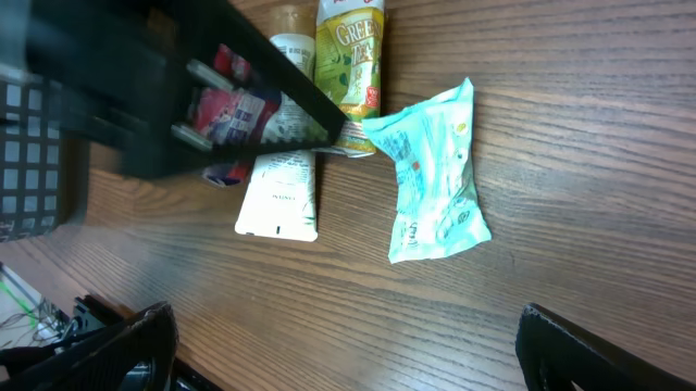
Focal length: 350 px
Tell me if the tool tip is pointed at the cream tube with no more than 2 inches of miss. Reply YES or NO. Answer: NO
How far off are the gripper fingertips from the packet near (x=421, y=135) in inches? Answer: Approximately 7.3 inches
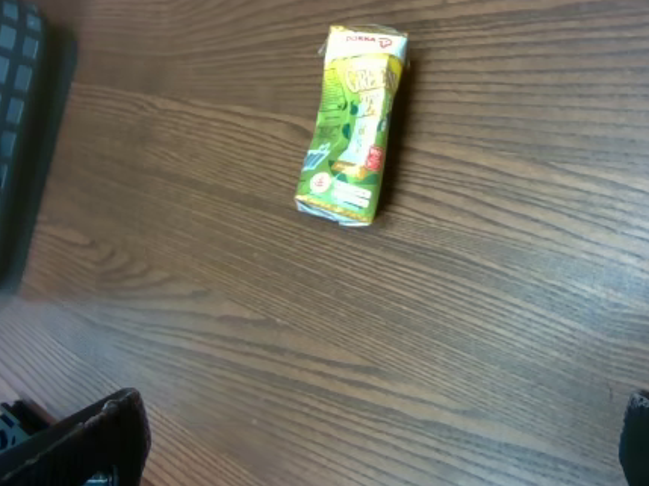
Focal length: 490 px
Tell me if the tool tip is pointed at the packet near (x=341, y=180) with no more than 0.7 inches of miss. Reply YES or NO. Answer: NO
